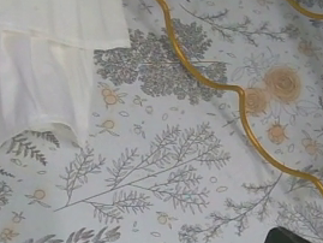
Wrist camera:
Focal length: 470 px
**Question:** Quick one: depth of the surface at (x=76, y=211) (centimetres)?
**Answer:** 38.4 centimetres

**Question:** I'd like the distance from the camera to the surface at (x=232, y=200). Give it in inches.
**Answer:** 16.8 inches

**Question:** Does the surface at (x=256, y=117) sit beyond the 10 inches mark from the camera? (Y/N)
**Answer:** Y

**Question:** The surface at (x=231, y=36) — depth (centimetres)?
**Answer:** 49.0 centimetres

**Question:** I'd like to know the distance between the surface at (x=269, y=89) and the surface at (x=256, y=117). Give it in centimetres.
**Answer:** 3.5 centimetres

